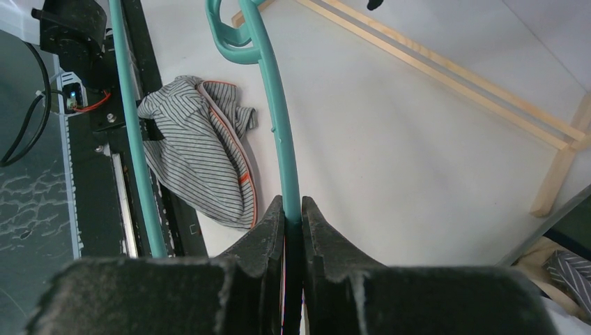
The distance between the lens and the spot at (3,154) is 45.6 centimetres.
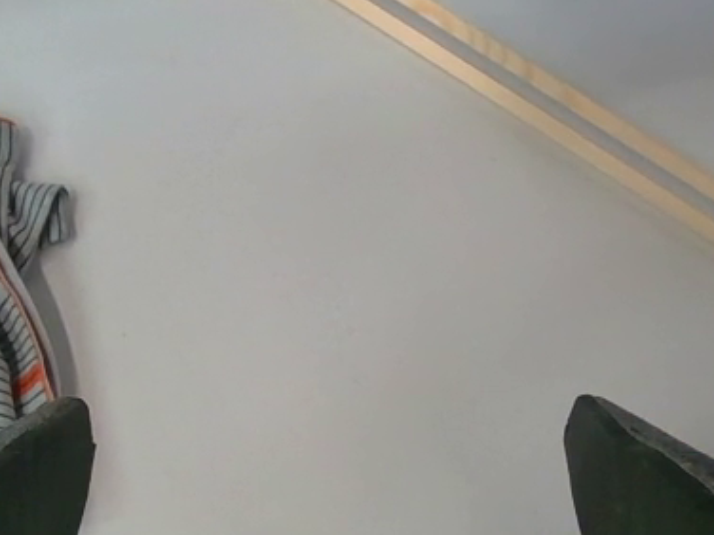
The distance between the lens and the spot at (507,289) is 51.3 centimetres.
